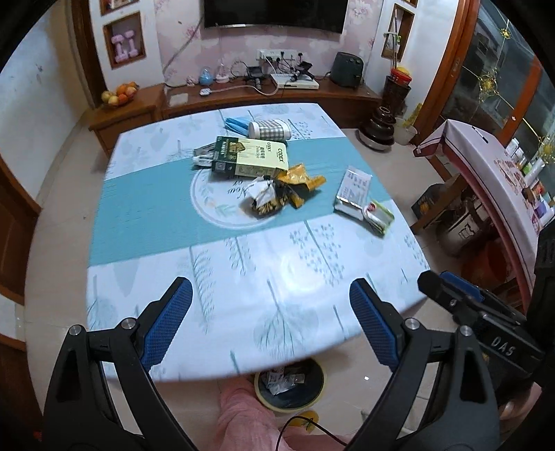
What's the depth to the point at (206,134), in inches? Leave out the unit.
20.9
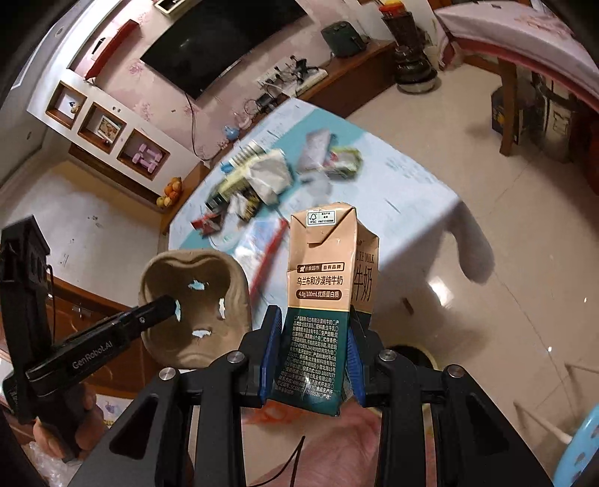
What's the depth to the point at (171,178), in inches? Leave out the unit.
65.1
